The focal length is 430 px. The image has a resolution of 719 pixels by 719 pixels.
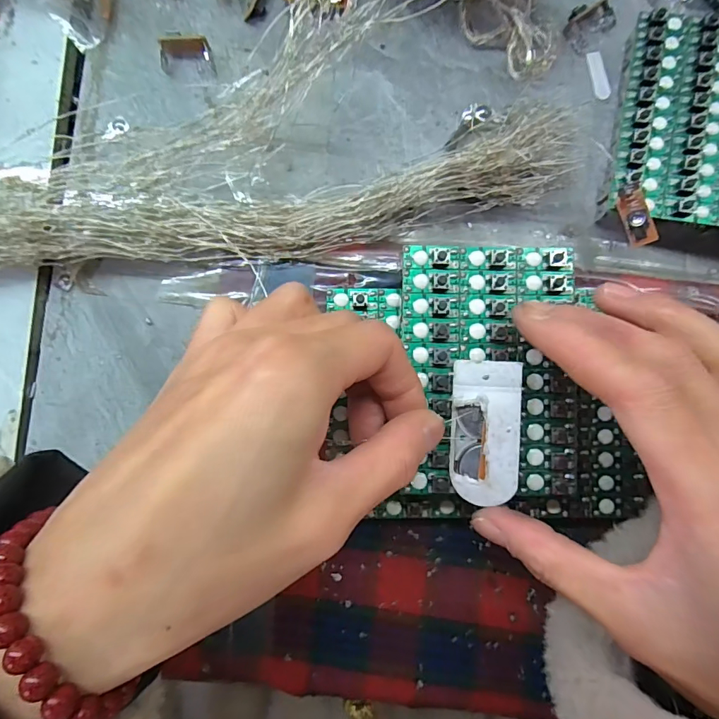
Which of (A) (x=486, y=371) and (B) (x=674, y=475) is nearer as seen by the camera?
(B) (x=674, y=475)

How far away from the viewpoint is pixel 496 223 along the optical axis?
202mm

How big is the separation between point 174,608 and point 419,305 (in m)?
0.12

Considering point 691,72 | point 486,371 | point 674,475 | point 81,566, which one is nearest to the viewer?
point 81,566

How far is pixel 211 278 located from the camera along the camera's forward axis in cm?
19.7

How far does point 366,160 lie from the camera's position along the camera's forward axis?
203mm

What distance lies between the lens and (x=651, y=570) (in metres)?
0.12

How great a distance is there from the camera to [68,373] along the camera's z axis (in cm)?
19.6

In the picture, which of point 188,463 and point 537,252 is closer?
point 188,463

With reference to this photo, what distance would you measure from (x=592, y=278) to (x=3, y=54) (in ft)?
0.93

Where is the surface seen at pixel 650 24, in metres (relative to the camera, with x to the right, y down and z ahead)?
(0.129, -0.149, 0.193)

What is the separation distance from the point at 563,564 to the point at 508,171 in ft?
0.50

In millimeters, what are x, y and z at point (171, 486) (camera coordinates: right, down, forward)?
(-41, 28, 95)

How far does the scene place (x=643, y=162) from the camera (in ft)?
0.61

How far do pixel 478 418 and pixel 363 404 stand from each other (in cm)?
4.2

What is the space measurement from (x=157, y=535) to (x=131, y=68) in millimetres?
216

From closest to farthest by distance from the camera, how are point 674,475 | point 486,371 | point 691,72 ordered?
point 674,475 → point 486,371 → point 691,72

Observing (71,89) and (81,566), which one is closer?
(81,566)

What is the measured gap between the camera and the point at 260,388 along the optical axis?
3.98 inches

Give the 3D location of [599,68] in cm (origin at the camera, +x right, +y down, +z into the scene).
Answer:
(11.4, -13.8, 20.6)

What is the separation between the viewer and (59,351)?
196 millimetres

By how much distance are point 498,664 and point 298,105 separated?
0.27m

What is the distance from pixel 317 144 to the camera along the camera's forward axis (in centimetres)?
20.4
